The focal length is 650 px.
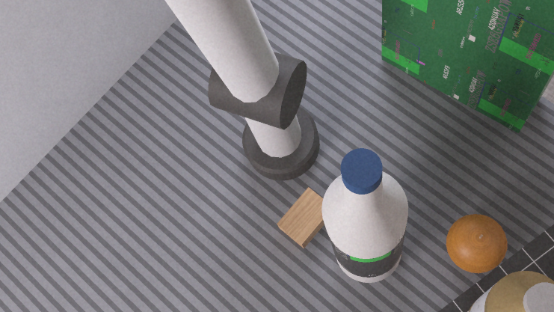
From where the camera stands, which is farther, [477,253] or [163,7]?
[163,7]

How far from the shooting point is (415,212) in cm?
74.8

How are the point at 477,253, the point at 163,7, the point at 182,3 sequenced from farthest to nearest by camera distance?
the point at 163,7, the point at 477,253, the point at 182,3

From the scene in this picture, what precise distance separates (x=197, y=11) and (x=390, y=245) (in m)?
0.27

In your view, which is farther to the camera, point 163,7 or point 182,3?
point 163,7

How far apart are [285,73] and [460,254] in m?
0.27

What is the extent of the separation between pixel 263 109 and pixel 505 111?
0.988 ft

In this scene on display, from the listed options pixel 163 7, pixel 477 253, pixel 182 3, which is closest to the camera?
pixel 182 3

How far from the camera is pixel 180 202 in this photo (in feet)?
2.61

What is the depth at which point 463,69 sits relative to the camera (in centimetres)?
71.3

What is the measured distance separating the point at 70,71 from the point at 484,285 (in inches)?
21.29

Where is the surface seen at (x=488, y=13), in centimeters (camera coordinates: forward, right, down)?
(59.4, 19.5, -13.2)

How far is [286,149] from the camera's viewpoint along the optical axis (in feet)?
2.43

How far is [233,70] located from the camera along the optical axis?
0.53m

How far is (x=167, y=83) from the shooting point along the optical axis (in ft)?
2.80

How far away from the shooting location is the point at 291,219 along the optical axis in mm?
744

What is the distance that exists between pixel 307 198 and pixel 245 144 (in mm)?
99

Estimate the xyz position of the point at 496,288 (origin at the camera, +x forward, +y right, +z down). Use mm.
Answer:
(564, 192, 116)

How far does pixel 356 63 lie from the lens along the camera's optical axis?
822 mm

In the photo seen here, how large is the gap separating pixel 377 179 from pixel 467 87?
33.4cm

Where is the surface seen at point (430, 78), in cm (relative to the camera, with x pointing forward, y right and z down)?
(77.9, 18.5, -9.4)

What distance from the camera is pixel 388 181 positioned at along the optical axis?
547mm
